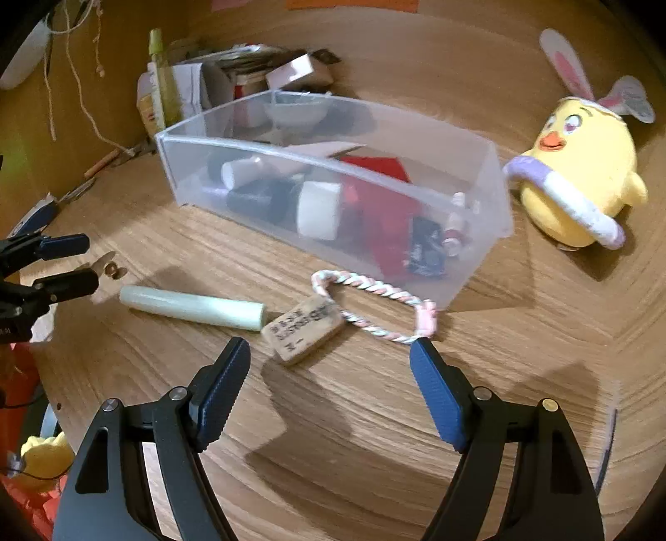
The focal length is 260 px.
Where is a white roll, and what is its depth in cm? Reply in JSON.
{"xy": [239, 314], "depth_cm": 13.1}
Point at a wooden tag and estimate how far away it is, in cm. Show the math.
Pixel: (313, 320)
Edge pixels: (274, 348), (337, 306)
Size in pixels = sqrt((337 - 274)**2 + (348 - 306)**2) = 76 px
Physical size ~ 4.1 cm
Distance = focal length * physical size / size in pixels = 260 * 4.1 / 76 = 14.0 cm
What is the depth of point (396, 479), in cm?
8.9
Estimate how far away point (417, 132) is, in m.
0.21
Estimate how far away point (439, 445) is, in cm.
10.0
